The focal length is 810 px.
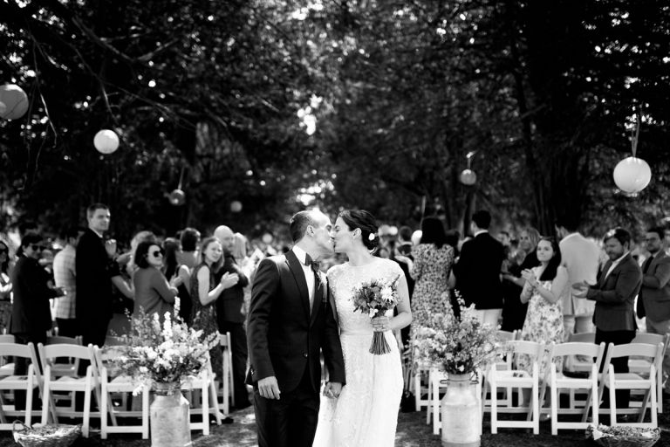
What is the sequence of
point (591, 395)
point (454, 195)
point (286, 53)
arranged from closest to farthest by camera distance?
point (591, 395), point (286, 53), point (454, 195)

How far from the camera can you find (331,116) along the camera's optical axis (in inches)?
1170

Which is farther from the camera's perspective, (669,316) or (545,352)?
(669,316)

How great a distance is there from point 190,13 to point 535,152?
6.84m

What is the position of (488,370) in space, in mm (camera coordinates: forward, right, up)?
(7816, 1475, -1416)

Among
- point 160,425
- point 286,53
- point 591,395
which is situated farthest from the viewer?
point 286,53

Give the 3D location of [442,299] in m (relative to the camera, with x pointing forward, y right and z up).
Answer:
(9.55, 1.27, -0.90)

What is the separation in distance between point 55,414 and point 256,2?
424 inches

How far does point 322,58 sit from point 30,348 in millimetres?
11852

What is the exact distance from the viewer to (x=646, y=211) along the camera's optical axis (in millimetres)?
20672

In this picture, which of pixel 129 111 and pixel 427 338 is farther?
pixel 129 111

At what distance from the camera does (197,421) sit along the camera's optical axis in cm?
874

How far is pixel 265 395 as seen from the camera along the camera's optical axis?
477 cm

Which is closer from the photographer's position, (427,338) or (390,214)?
(427,338)

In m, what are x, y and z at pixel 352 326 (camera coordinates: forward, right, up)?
(5.77, 0.12, -0.73)

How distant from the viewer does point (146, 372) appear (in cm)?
654

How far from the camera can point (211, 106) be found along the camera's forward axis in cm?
1681

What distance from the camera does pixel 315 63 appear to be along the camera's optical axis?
17.6 m

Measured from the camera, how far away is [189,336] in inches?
269

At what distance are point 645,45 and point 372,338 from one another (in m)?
6.97

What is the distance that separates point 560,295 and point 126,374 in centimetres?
454

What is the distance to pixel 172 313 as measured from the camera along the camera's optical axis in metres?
9.01

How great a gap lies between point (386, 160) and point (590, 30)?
1604 centimetres
